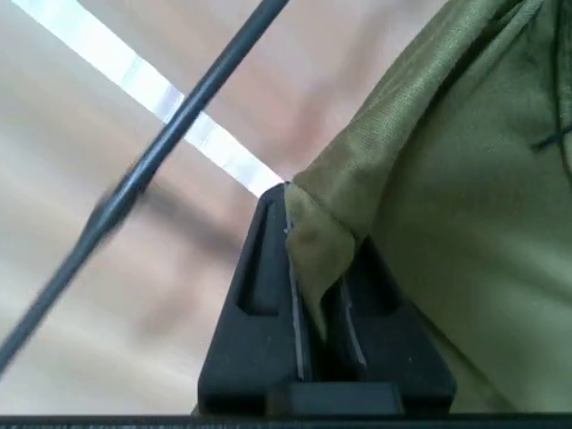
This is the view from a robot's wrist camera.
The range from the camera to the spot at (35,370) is twenty-seven inches.
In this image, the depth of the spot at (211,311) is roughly thirty inches.
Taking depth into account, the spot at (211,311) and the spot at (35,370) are thirteen inches apart.
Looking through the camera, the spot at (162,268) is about twenty-seven inches away.
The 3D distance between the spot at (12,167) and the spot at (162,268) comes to eleven inches.
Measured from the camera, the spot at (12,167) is twenty-one inches away.
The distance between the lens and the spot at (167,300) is twenty-nine inches.
